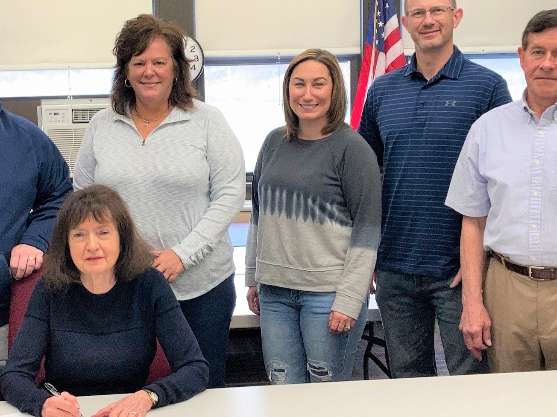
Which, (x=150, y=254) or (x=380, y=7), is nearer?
(x=150, y=254)

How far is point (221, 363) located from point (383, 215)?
71 cm

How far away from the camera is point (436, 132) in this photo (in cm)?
223

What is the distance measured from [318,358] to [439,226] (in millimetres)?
560

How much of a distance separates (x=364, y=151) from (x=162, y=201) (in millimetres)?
610

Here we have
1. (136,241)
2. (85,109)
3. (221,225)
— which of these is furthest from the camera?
(85,109)

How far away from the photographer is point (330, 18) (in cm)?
544

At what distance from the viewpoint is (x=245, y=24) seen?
5.33 m

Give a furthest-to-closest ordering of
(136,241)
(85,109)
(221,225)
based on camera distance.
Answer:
1. (85,109)
2. (221,225)
3. (136,241)

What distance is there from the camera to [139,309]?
1716mm

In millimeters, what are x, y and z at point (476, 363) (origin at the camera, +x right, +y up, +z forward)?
(605, -477, 2228)

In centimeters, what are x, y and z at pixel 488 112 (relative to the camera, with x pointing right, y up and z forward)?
(60, 28, 208)

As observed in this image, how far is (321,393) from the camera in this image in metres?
1.68

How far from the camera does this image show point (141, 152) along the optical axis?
206cm

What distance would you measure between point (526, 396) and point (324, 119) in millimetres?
924

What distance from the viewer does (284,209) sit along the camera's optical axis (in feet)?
6.89

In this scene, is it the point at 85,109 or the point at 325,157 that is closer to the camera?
the point at 325,157

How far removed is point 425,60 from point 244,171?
69cm

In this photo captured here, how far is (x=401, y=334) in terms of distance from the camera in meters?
2.31

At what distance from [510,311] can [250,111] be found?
380 cm

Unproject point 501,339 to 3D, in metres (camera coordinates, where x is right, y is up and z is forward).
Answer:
(0.63, -0.37, 2.07)

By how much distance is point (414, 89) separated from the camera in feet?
7.55

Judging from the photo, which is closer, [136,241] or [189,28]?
[136,241]
